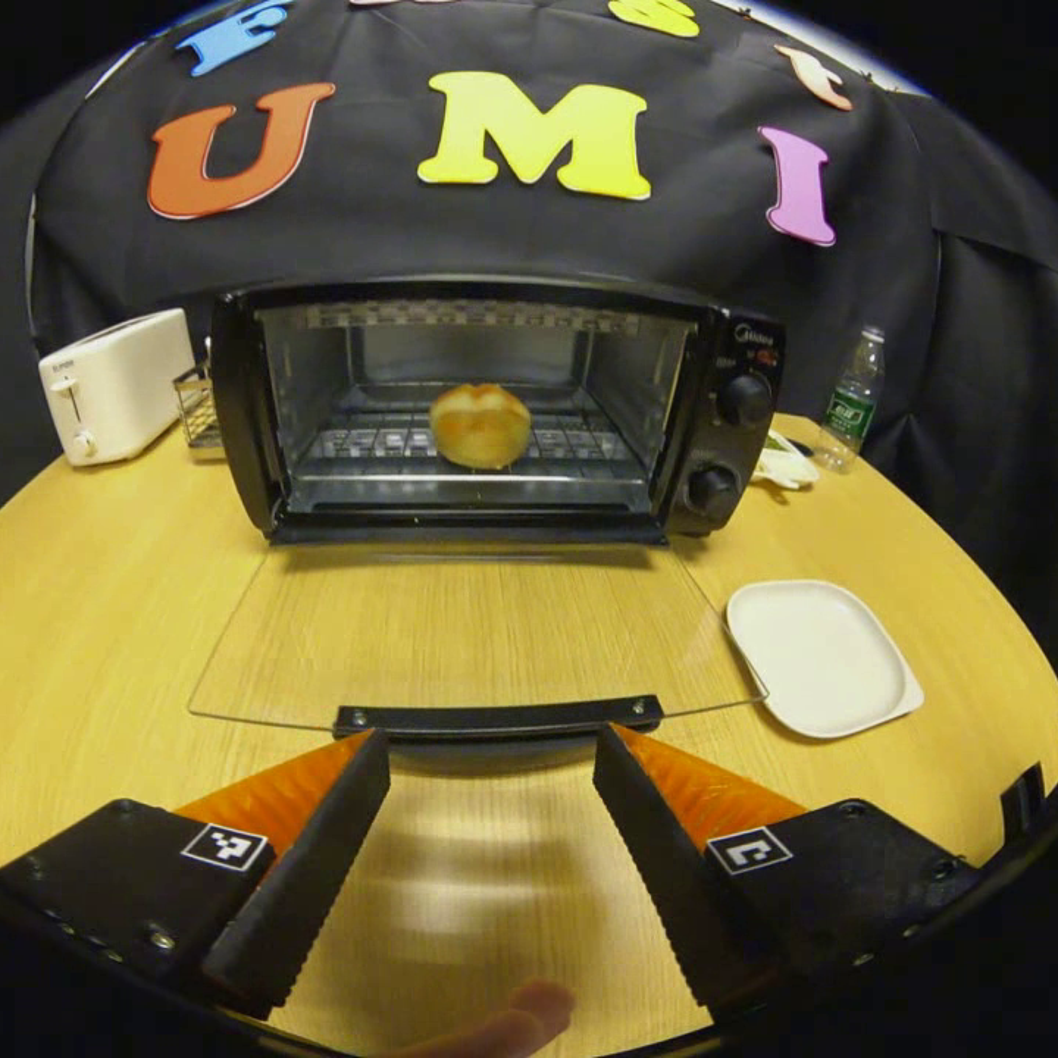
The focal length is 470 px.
### Which object has less sideways clearance from the picture's right border, the round golden bun or the bottle located at <853, 398>? Answer in JSON.
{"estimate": "the bottle"}

### If this photo were flipped left-to-right, would the bottle located at <853, 398> be to the right or left of the round golden bun? Answer in JSON.
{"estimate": "left"}

